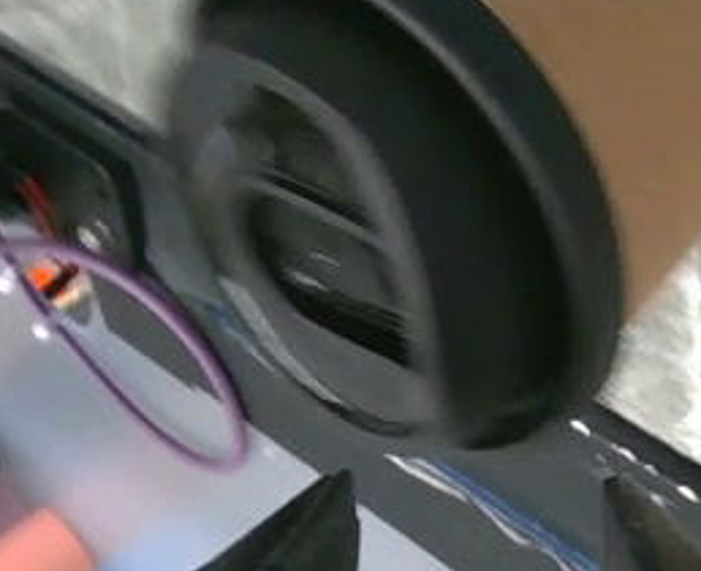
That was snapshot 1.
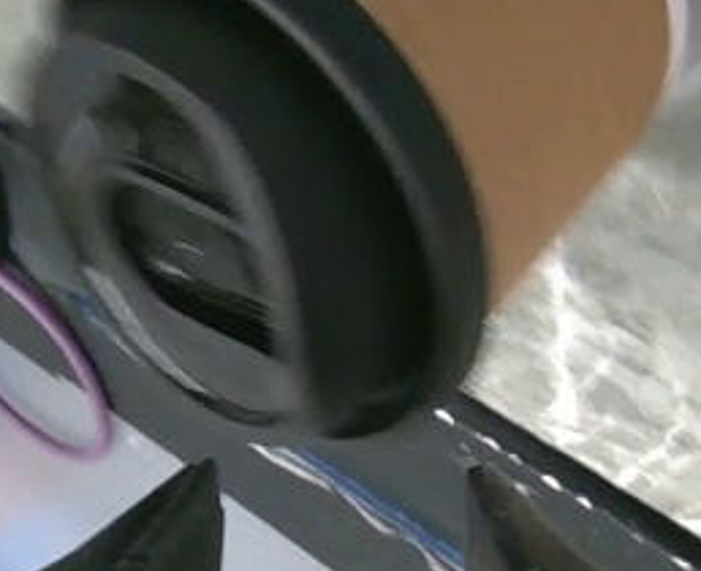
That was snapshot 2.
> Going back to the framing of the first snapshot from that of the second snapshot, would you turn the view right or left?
Left
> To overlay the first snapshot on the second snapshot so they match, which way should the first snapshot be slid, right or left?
Left
